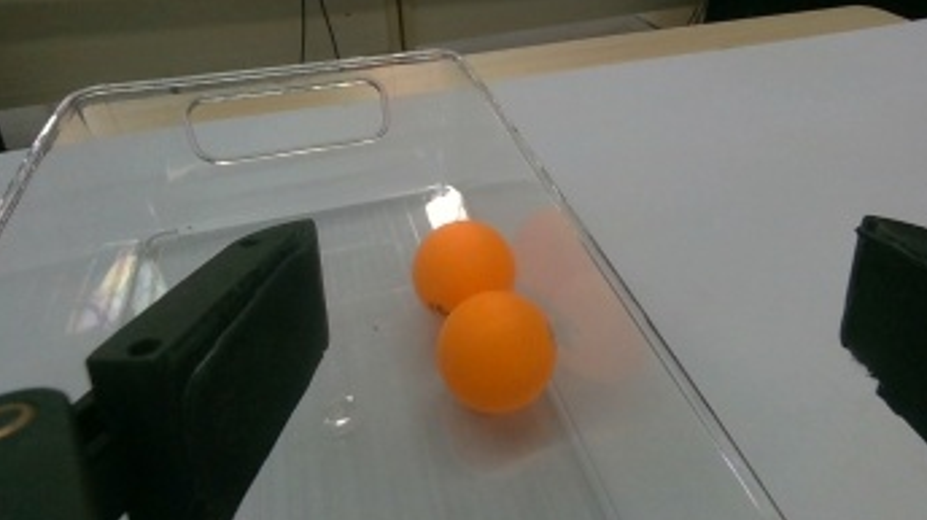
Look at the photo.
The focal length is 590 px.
Relative to the camera, the orange ball located at 494,335 sits at a depth of 7.2 inches.
The breadth of the orange ball located at 494,335 is about 1.5 inches.
